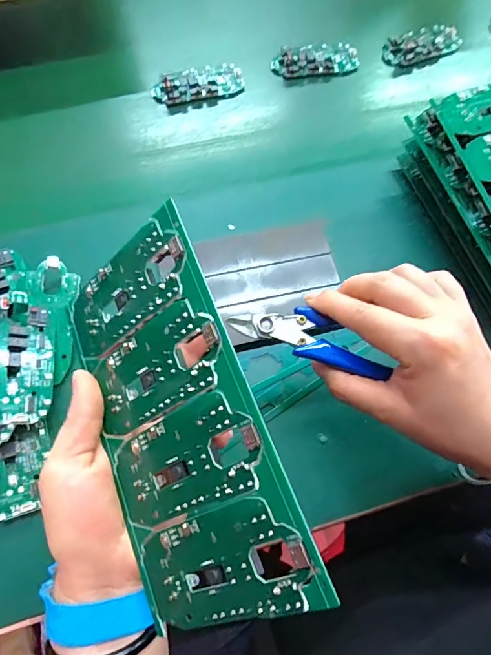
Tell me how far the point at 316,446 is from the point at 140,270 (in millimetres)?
193

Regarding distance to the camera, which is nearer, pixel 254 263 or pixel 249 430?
pixel 249 430

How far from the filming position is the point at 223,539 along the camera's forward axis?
0.620 ft

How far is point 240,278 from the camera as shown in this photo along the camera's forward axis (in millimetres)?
357

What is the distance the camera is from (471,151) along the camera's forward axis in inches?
13.00

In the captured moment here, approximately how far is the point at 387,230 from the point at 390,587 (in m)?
0.324

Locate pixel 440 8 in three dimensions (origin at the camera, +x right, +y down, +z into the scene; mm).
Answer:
(303, -495, 653)

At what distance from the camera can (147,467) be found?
0.713 feet

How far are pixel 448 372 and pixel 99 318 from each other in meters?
0.192

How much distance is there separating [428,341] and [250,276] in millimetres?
176

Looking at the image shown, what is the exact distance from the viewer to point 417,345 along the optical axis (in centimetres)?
21.7

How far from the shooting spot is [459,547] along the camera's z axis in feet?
1.237

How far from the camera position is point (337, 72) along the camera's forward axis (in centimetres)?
46.8

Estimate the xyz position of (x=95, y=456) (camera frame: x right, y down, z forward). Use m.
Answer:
(-0.082, 0.070, 0.229)

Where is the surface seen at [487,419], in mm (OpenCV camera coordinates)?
(125, 47, 217)

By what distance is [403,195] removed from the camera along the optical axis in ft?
1.329

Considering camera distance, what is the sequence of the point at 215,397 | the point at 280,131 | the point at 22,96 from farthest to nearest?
1. the point at 22,96
2. the point at 280,131
3. the point at 215,397

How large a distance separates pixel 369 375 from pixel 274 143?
28.3 cm

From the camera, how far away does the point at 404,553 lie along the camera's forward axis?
1.264 feet

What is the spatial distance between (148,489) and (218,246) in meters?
0.219

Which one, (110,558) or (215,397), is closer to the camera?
(215,397)

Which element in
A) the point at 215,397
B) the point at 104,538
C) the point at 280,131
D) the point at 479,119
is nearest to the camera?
the point at 215,397

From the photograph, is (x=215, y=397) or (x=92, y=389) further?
(x=92, y=389)
